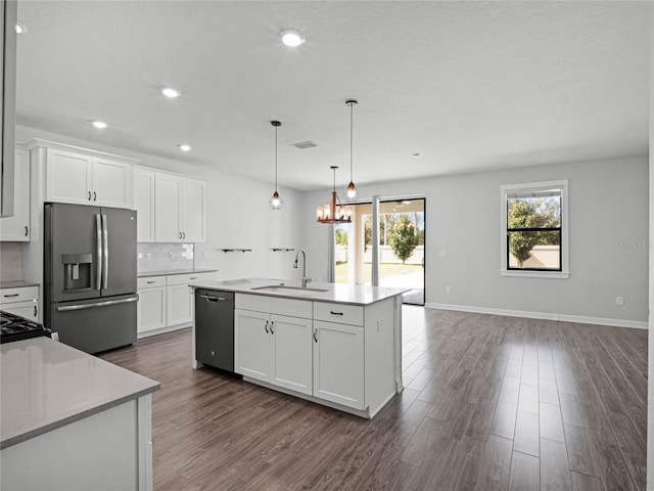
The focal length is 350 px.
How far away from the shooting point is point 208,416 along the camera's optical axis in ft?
8.57

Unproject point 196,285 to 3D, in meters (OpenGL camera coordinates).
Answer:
(-1.33, -0.41, -3.56)

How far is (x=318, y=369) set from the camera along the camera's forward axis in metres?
2.75

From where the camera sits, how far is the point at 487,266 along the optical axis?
21.0ft

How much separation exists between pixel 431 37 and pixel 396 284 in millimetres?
6781

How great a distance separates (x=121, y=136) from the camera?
433cm

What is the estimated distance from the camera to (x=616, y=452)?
215cm

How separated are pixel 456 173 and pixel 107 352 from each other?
616cm

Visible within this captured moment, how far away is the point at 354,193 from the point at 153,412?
2.55 meters

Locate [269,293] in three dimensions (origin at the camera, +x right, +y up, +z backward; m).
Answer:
(-0.50, -0.41, -3.03)

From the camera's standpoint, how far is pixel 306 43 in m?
2.35

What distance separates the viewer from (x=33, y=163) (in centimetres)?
369

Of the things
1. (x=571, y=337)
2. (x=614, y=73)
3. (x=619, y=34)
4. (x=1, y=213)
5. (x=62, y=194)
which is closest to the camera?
(x=1, y=213)

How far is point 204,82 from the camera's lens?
290 centimetres

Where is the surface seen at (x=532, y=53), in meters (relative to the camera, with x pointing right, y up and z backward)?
(1.45, 1.35, -2.46)

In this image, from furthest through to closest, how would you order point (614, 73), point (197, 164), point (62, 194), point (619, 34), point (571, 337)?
point (197, 164)
point (571, 337)
point (62, 194)
point (614, 73)
point (619, 34)

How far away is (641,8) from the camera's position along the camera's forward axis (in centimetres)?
199

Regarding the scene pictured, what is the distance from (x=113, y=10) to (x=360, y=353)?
2669 mm

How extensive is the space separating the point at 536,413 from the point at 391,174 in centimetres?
478

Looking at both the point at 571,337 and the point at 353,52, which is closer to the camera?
the point at 353,52

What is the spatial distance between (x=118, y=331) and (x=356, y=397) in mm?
3186

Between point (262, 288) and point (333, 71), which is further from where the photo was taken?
point (262, 288)

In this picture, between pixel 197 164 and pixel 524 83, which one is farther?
pixel 197 164
